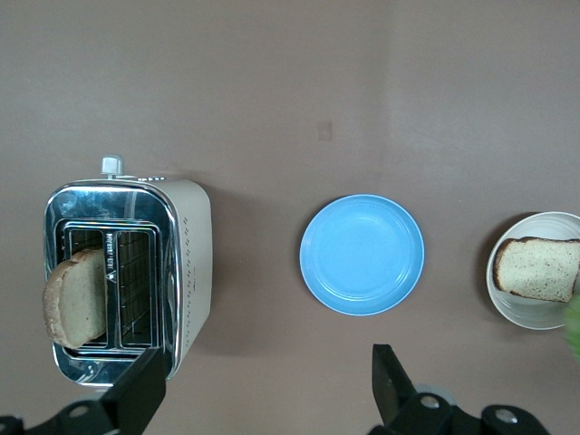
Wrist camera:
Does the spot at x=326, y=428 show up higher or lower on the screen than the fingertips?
lower

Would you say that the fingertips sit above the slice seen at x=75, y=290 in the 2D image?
no

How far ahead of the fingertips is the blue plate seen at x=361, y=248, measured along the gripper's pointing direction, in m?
0.408

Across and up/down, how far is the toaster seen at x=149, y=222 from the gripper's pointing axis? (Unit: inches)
5.8 to the left / 1.6 up

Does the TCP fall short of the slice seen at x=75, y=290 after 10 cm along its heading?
yes

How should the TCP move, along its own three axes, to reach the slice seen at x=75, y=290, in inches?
8.8 to the left / 1.2 down / 8.2 forward

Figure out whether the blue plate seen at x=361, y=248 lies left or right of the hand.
right

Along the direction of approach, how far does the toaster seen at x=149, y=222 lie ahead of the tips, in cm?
22.6

